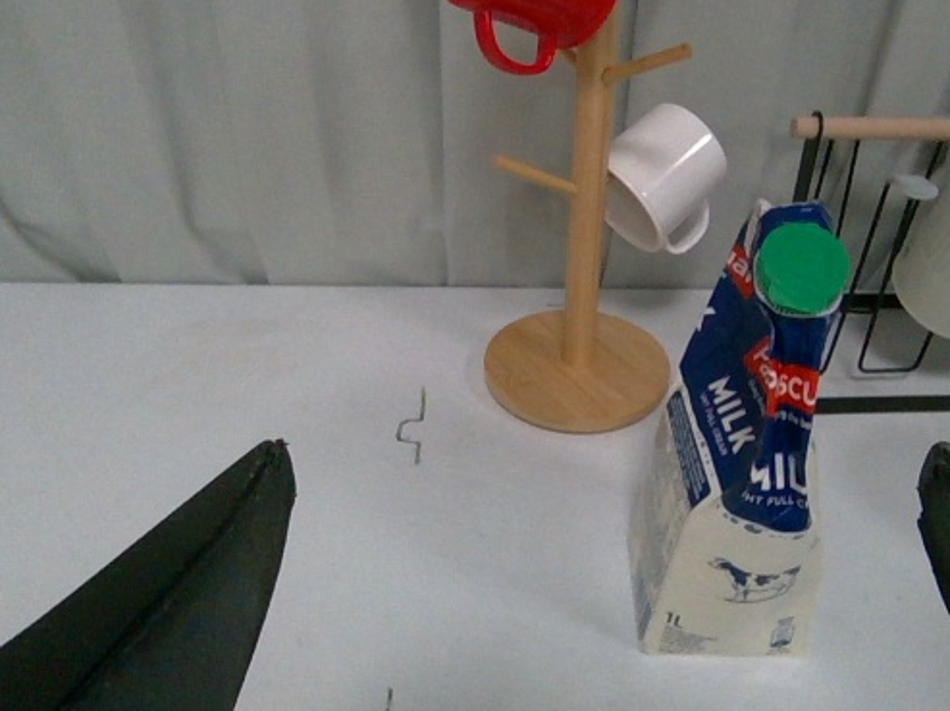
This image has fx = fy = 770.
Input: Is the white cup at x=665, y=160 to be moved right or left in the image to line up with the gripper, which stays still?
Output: left
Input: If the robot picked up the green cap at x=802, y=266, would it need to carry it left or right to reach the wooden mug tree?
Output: left
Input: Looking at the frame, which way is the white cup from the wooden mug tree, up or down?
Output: up
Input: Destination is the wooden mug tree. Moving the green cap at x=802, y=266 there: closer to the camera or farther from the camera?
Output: farther
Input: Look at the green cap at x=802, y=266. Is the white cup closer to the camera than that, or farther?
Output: farther
